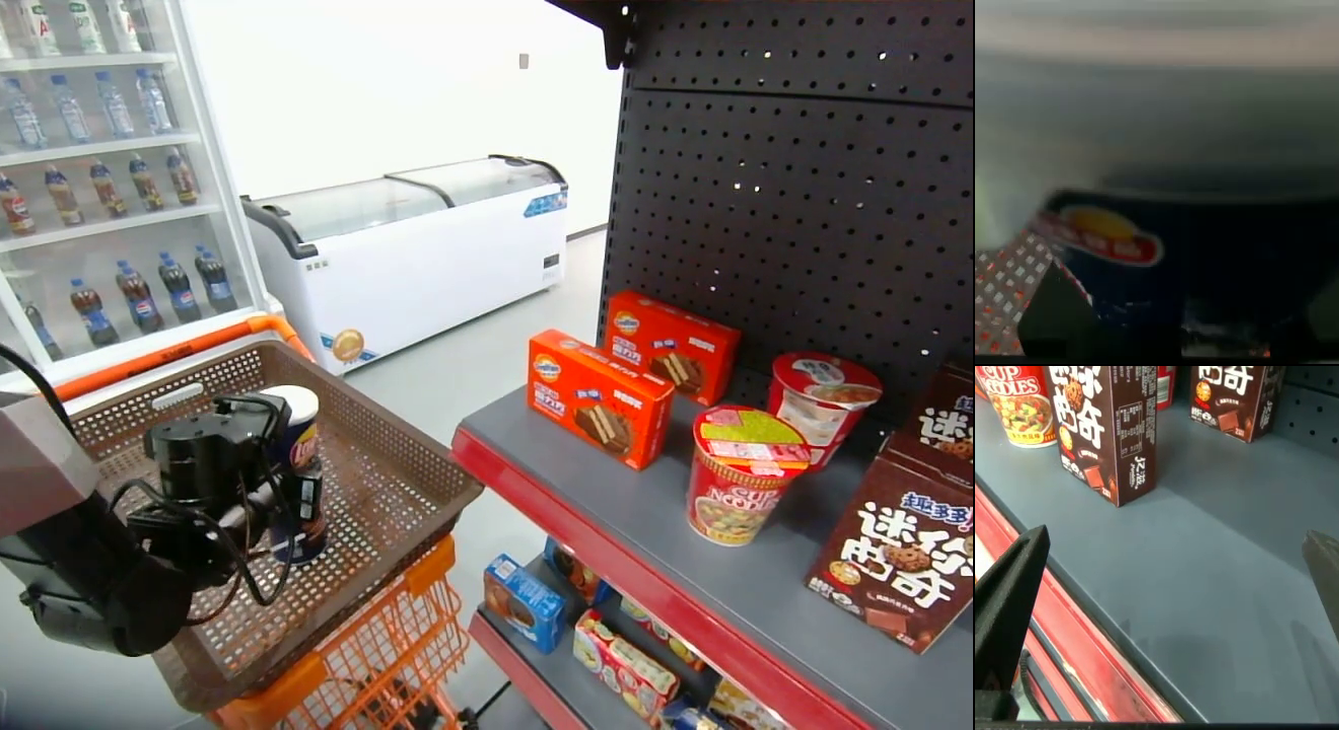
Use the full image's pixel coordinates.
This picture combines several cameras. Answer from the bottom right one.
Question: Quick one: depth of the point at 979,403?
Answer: 0.434 metres

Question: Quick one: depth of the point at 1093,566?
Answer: 0.236 metres

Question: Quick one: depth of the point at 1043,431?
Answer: 0.343 metres

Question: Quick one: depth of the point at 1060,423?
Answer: 0.282 metres

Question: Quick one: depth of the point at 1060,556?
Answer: 0.243 metres

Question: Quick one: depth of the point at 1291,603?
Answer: 0.214 metres

